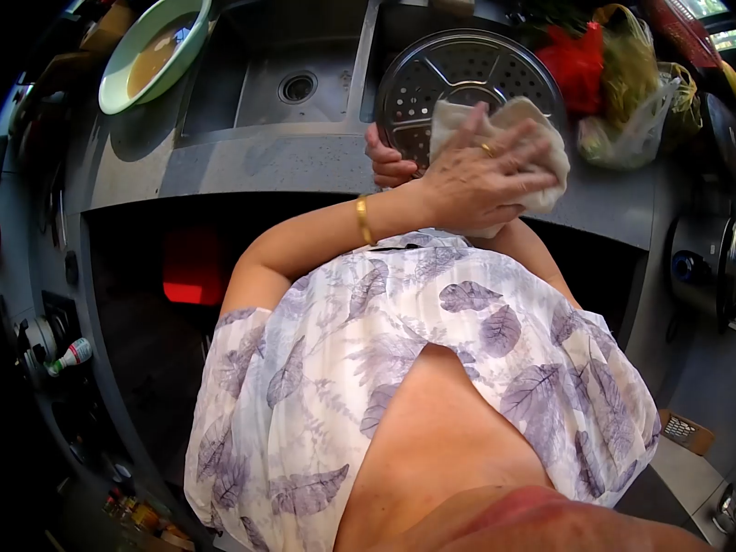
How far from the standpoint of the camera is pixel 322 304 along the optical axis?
0.23 metres

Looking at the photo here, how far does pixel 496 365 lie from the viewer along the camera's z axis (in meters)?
0.17

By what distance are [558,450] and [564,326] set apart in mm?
112

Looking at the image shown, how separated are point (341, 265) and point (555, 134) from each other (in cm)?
26.6

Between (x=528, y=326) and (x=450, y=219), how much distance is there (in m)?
0.14

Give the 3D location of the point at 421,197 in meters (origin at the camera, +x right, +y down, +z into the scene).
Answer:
(0.053, -0.080, 0.280)

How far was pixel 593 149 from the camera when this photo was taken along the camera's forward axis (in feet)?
1.20

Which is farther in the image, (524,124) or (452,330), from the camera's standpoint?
(524,124)

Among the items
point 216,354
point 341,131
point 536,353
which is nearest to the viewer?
point 536,353

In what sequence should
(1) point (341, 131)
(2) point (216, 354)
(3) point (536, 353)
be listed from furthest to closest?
(1) point (341, 131) → (2) point (216, 354) → (3) point (536, 353)

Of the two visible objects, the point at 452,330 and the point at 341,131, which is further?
the point at 341,131

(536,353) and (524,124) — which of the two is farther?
(524,124)

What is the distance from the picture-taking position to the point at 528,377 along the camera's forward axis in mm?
156

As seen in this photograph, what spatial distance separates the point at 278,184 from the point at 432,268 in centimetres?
34.6

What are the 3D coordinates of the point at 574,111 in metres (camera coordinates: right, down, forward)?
(0.381, -0.330, 0.370)

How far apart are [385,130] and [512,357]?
26.9cm

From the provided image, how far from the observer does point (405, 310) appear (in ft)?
0.71

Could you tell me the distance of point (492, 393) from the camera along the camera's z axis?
0.16m

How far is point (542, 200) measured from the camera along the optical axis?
0.821 feet

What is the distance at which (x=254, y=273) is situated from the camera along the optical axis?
282mm

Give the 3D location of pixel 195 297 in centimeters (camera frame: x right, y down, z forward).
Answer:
(-61.6, 6.4, 87.5)

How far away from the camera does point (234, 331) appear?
0.23 metres

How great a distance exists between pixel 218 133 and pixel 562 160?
605 mm
